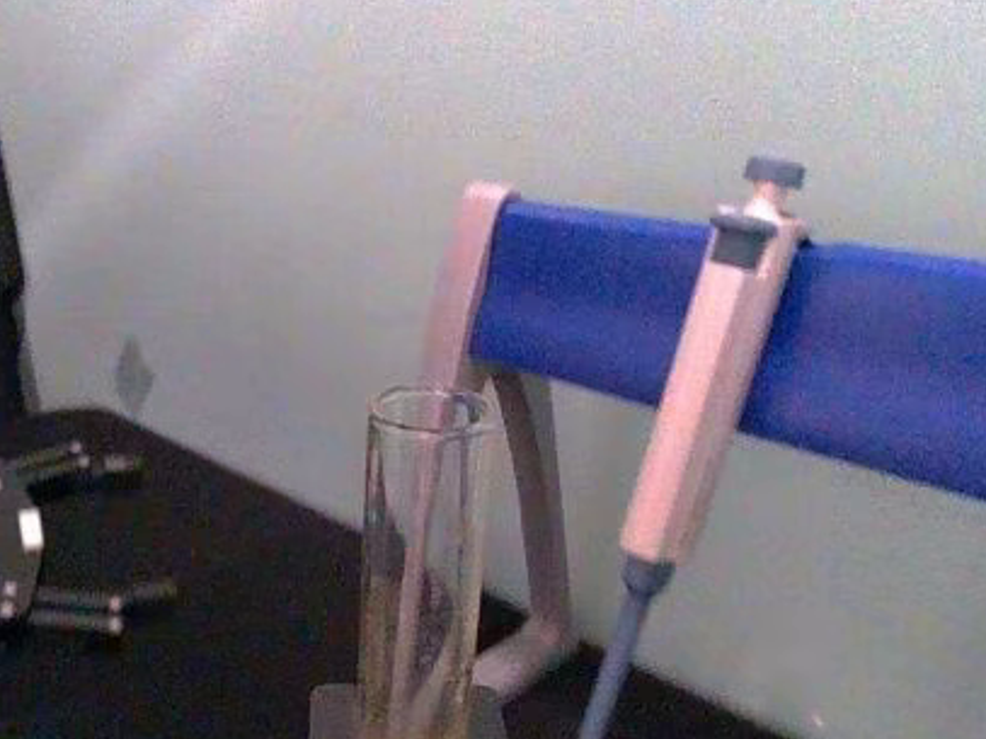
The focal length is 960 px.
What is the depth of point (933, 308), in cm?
28.4
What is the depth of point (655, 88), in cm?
45.2
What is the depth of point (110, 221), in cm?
84.8
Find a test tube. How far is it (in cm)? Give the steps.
Position in the image: (417, 689)
Edge pixels: (359, 645), (473, 652)
Size in pixels = sqrt((473 - 359)^2 + (652 - 645)^2) = 114 px
Physical size: about 1.6 cm
Distance = focal length * physical size / size in pixels = 960 * 1.6 / 114 = 13.5 cm
